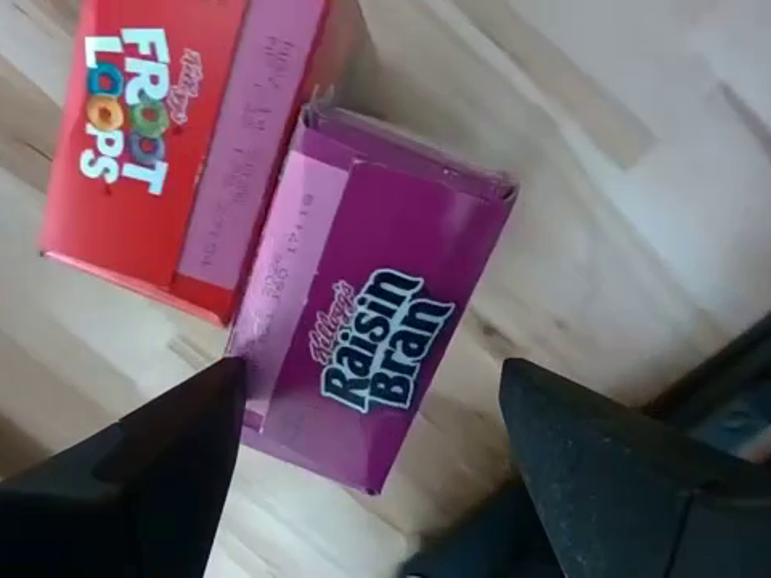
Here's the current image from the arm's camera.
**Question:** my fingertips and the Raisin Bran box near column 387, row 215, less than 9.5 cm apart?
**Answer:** Yes.

